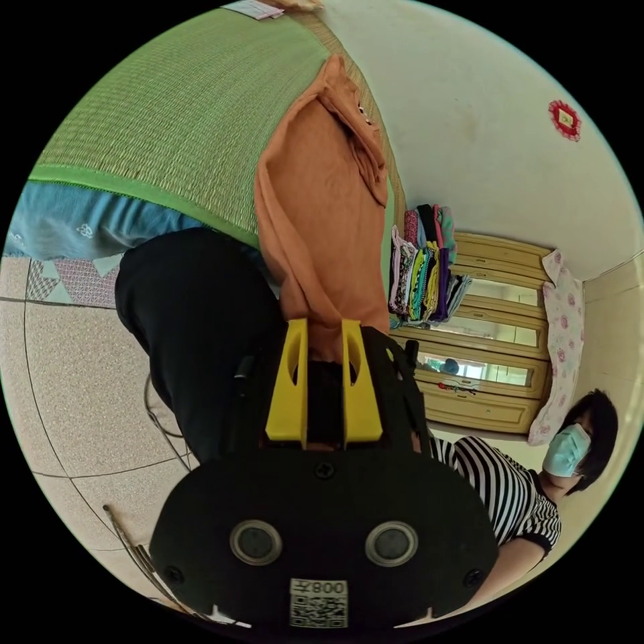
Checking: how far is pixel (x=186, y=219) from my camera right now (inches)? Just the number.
6.7
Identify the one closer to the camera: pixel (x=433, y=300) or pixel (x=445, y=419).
pixel (x=433, y=300)
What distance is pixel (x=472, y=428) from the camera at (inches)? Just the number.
57.5
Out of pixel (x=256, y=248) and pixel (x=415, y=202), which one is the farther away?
pixel (x=415, y=202)
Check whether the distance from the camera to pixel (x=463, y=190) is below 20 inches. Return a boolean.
False
